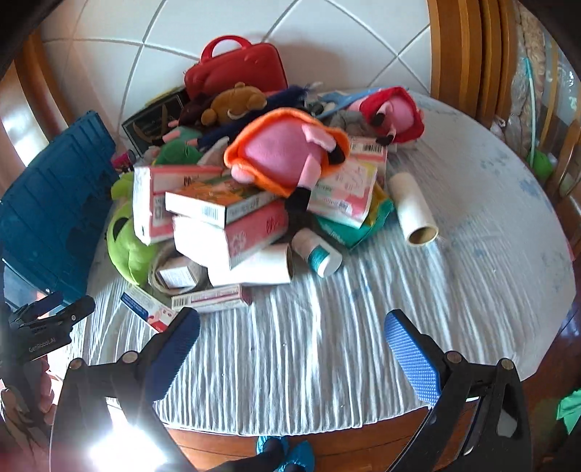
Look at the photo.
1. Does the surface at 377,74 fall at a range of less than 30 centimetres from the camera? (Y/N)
N
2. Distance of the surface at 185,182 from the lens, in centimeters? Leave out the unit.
23.4
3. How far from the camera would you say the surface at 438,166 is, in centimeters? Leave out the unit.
34.0
